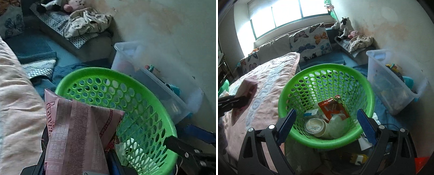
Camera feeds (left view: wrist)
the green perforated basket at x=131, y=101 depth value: 43.2cm
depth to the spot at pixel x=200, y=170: 13.5cm
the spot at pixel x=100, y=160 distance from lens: 9.5cm
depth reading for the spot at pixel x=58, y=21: 103.1cm
